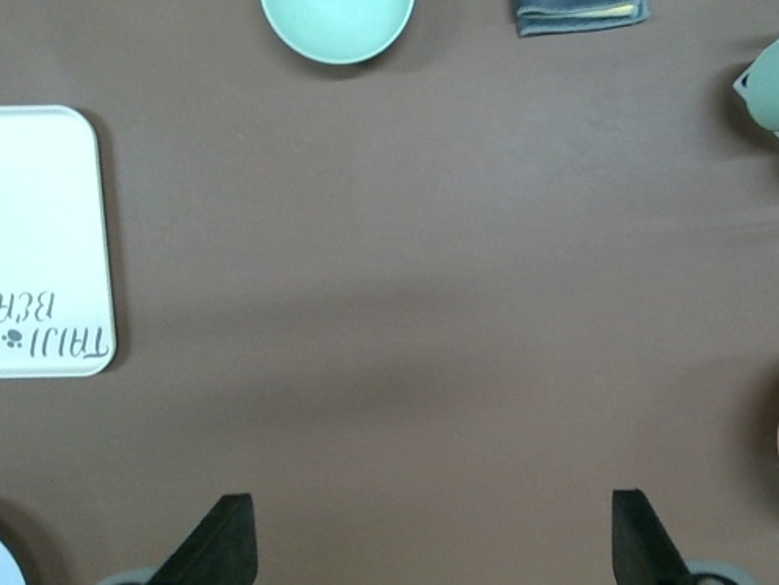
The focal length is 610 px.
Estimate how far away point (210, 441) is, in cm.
62.8
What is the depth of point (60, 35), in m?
0.577
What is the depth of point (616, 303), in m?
0.607
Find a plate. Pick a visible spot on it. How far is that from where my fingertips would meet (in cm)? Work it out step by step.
Where the fingertips would meet: pixel (435, 501), depth ≈ 16.4 cm
Plate: pixel (41, 294), depth ≈ 60.7 cm
Forward = object depth - fingertip depth = 60.7 - 16.4 = 44.3 cm
Right of the fingertips ≈ -42.8 cm
Down from the fingertips ≈ -4.6 cm
Straight-line distance = sqrt(forward^2 + right^2 + down^2) = sqrt(44.3^2 + (-42.8)^2 + (-4.6)^2) = 61.8 cm
